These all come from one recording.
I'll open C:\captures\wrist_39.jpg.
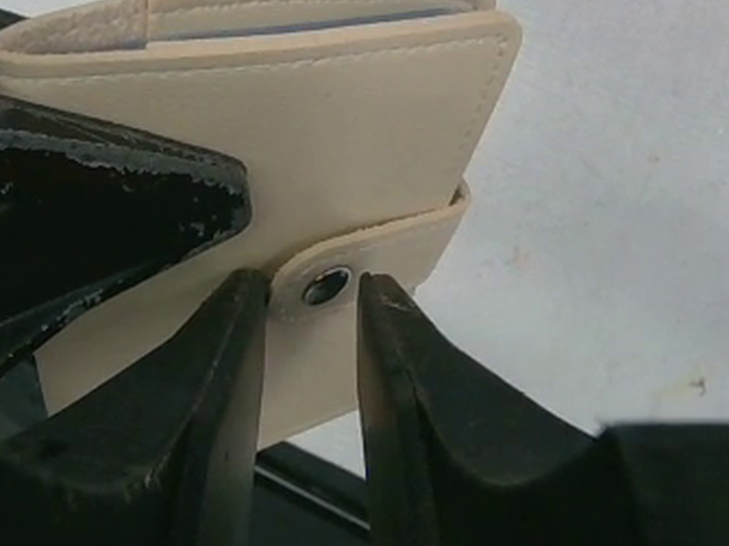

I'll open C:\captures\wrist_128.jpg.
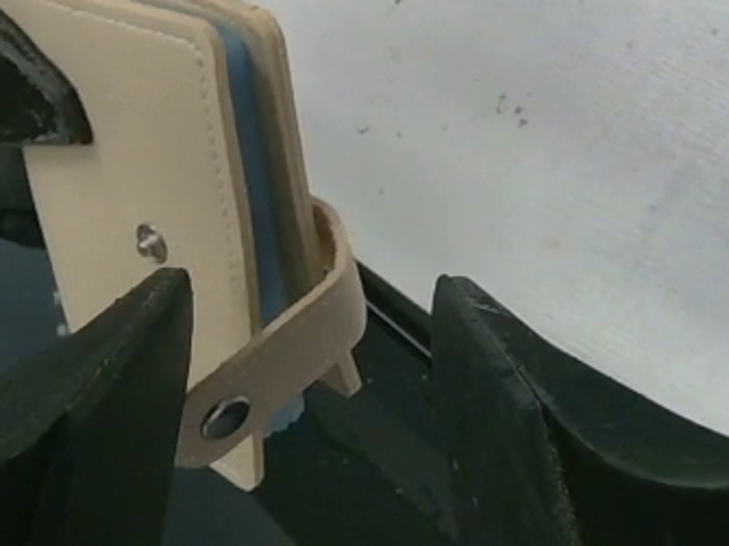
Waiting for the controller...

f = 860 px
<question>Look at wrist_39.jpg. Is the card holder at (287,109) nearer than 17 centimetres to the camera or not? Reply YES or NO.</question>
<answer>YES</answer>
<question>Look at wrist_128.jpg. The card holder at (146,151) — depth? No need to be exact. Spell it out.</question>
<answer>Sixteen centimetres</answer>
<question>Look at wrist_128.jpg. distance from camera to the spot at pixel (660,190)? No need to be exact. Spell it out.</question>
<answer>Forty-one centimetres</answer>
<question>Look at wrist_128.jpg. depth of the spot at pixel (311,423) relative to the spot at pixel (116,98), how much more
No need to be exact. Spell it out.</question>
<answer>Thirty-five centimetres</answer>
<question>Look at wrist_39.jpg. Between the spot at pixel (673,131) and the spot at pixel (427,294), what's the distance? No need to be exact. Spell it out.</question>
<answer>Fourteen centimetres</answer>
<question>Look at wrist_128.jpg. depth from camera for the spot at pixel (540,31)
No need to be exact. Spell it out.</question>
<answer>Forty-five centimetres</answer>
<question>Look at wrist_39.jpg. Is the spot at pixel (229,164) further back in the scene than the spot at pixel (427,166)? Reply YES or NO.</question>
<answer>NO</answer>
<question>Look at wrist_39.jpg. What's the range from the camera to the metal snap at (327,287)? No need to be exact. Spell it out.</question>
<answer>Fifteen centimetres</answer>
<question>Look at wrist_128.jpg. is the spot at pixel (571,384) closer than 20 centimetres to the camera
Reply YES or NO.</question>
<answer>YES</answer>
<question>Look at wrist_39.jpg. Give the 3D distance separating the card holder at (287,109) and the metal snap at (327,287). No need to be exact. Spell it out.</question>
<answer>Four centimetres</answer>
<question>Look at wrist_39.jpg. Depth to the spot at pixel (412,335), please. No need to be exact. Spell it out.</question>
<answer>Eleven centimetres</answer>
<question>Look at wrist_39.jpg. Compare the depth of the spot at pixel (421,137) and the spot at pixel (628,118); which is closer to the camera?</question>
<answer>The spot at pixel (421,137)</answer>
